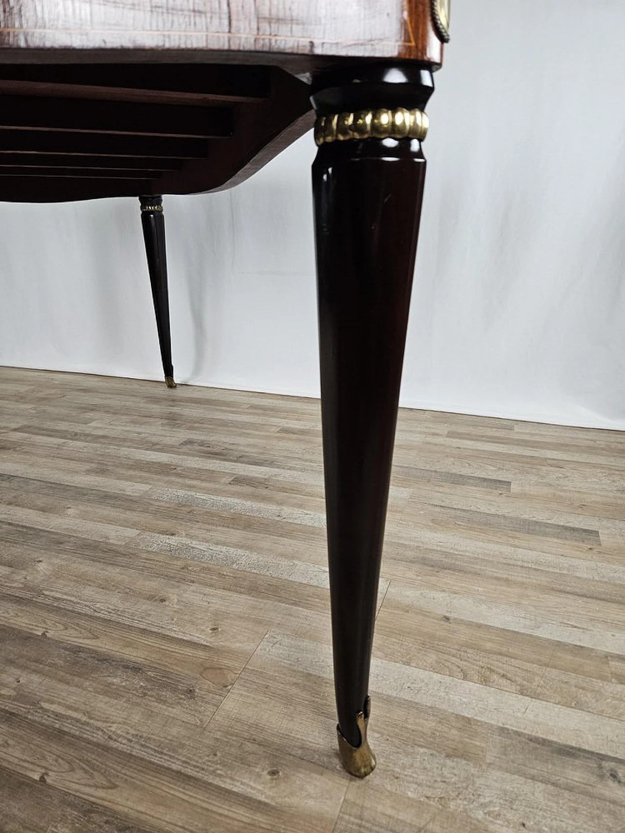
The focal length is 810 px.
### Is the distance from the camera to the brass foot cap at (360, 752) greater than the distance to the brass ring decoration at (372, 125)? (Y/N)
Y

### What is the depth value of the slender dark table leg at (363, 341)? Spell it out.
six hundred sixty-five millimetres

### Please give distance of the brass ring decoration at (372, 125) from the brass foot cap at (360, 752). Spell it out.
six hundred twenty-four millimetres

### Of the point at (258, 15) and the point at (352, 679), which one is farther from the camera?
the point at (352, 679)

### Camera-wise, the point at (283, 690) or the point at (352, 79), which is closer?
the point at (352, 79)

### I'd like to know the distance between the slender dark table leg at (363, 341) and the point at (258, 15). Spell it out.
two hundred fifty-five millimetres

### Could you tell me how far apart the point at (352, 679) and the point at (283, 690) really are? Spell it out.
two hundred thirteen millimetres

